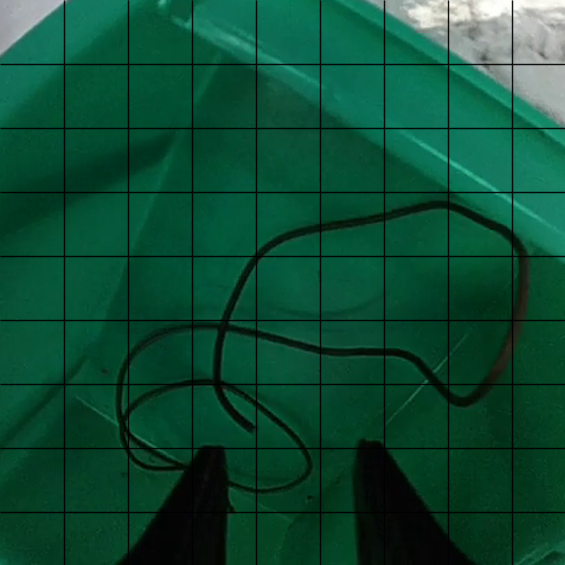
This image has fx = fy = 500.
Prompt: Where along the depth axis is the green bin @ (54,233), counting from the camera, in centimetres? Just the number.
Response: 9.9

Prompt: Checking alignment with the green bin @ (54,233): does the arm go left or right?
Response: left

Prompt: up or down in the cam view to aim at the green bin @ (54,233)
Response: up

